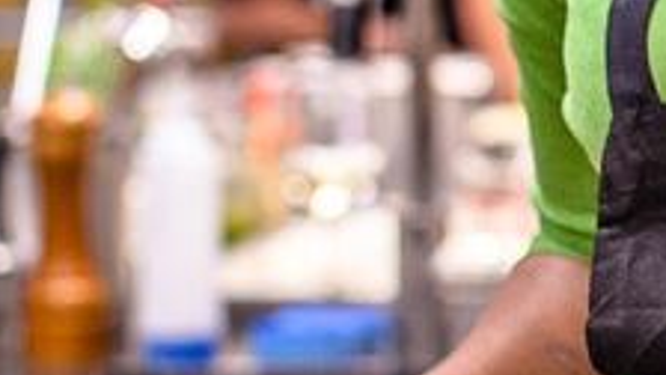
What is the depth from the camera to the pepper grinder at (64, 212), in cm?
326.4
